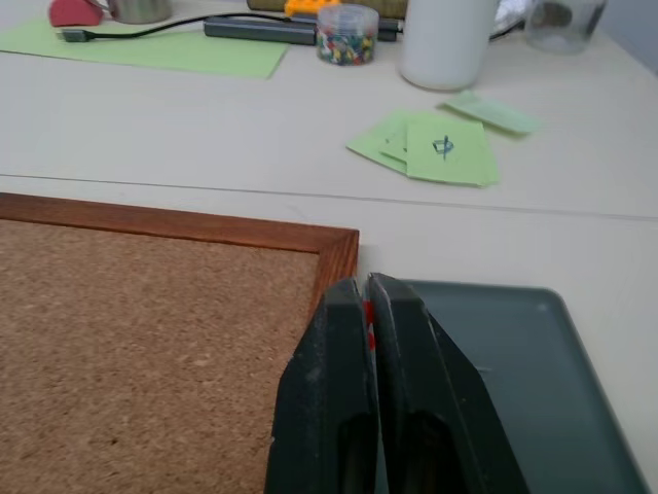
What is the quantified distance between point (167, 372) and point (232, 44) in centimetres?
35.6

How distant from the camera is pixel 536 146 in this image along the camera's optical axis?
0.299m

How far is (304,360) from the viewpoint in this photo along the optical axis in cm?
6.9

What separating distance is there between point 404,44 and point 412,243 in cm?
22.4

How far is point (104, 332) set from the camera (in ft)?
0.516

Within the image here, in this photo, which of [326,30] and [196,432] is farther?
[326,30]

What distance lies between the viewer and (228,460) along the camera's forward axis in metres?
0.127

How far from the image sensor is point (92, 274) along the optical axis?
0.178 m

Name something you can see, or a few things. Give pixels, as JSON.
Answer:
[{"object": "dark grey tray", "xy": [514, 361]}]

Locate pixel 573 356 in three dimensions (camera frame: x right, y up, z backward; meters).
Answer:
(0.102, -0.045, -0.165)

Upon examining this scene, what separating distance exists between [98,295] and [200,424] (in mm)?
75

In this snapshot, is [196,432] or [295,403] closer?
[295,403]

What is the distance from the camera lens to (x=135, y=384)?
0.143 metres

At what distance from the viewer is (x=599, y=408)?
14.9cm

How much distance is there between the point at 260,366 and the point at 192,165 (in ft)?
0.495

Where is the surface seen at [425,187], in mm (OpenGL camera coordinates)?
(63, 36, -253)

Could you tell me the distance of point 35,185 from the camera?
0.745ft

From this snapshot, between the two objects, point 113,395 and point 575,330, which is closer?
point 113,395
